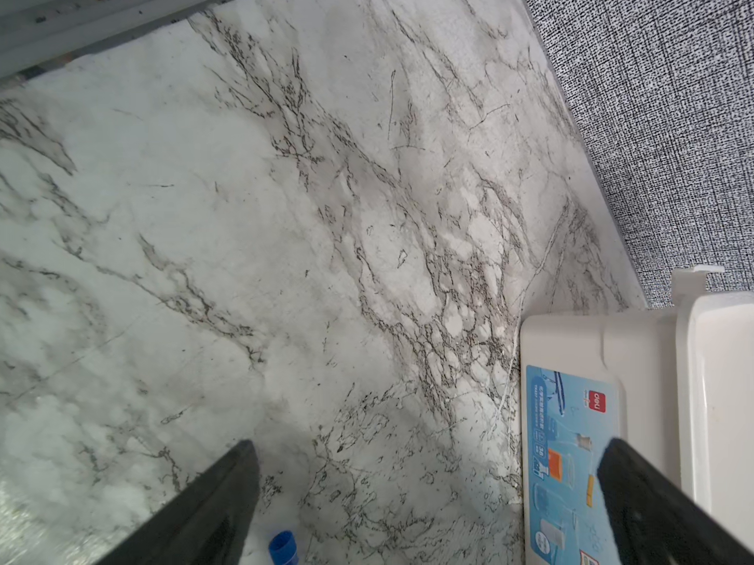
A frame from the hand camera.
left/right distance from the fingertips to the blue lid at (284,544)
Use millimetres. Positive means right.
-95
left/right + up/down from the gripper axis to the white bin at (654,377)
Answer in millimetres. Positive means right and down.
[177, 108]
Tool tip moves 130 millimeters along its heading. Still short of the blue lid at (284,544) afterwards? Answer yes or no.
No
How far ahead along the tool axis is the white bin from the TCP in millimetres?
140
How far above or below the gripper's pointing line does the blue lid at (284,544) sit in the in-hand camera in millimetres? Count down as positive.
174
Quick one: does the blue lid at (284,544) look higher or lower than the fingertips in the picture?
Lower
